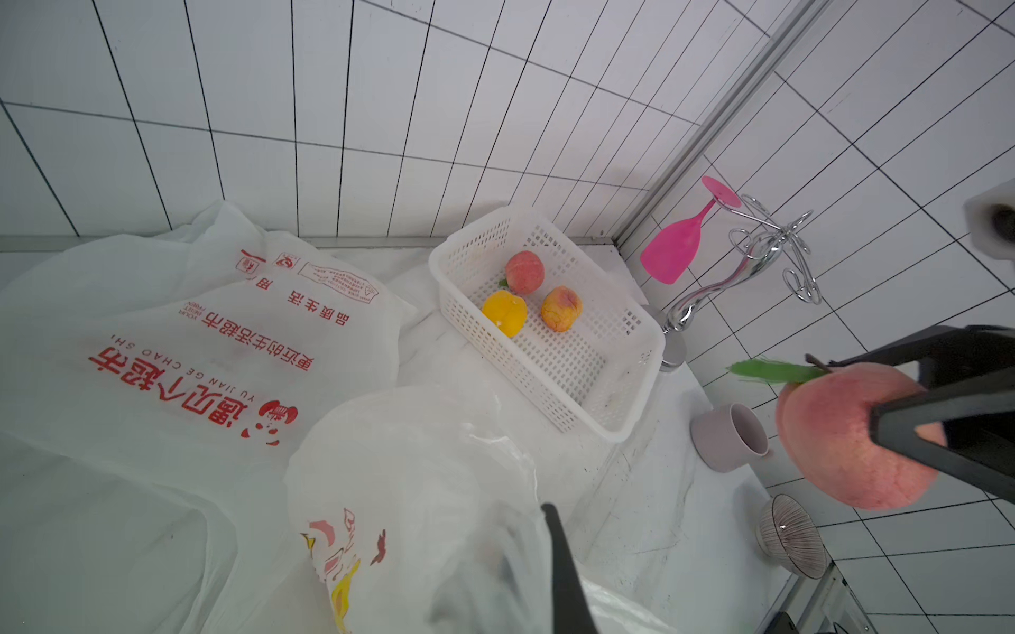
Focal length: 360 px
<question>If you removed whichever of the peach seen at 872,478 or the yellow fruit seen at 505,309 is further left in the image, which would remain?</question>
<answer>the peach</answer>
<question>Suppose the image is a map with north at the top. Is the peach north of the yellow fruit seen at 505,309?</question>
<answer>no</answer>
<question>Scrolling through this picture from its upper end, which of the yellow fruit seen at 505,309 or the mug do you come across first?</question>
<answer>the yellow fruit</answer>
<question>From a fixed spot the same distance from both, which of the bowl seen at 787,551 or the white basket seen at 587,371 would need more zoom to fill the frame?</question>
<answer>the bowl</answer>
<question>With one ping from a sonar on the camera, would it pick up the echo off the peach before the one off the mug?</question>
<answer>yes</answer>
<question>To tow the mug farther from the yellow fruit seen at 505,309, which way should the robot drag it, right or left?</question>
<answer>right</answer>
